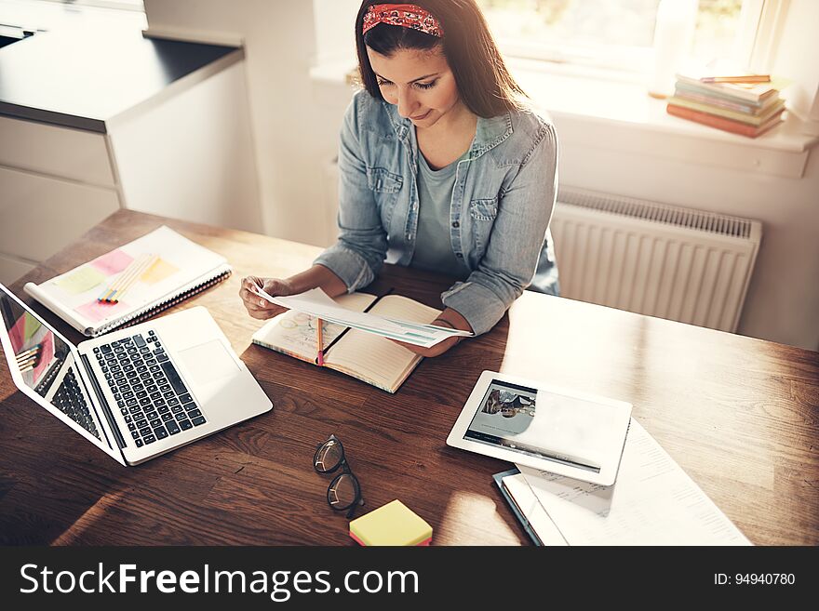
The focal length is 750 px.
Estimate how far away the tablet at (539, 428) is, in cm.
115.3
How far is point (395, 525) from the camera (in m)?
0.99
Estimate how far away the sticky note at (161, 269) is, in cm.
151.2
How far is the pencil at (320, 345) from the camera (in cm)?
129.3
